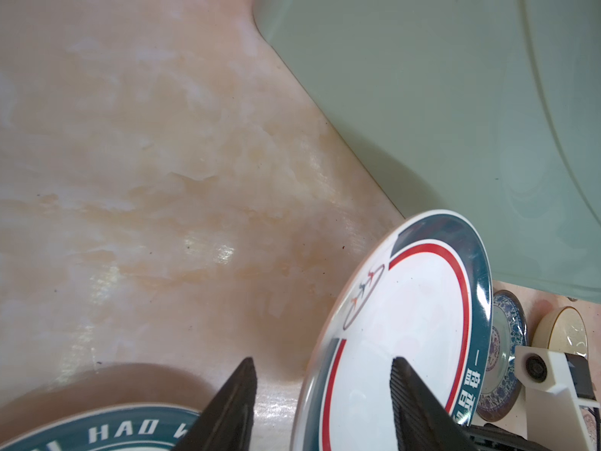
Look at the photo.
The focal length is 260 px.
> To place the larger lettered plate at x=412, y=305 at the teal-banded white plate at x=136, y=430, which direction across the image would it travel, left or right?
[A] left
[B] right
[A] left
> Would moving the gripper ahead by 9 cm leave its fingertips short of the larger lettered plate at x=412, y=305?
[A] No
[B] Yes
[A] No
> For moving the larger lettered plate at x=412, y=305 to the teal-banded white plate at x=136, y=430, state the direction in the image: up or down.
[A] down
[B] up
[A] down
